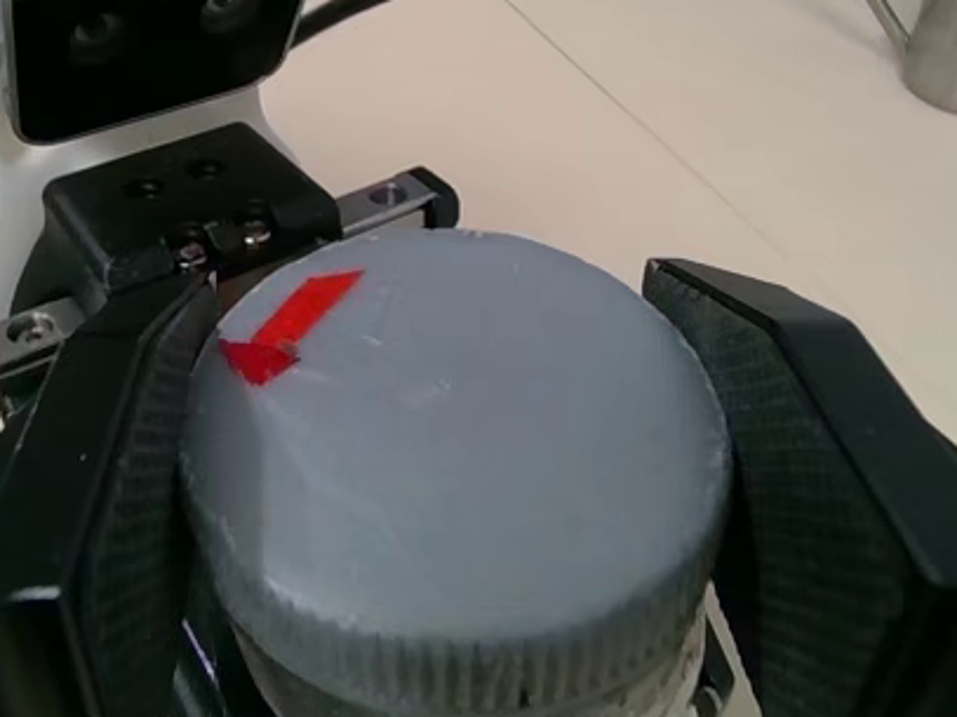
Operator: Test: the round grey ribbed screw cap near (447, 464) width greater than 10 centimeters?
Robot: no
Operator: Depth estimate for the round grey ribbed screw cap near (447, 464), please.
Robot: It's roughly 7.3 centimeters from the lens.
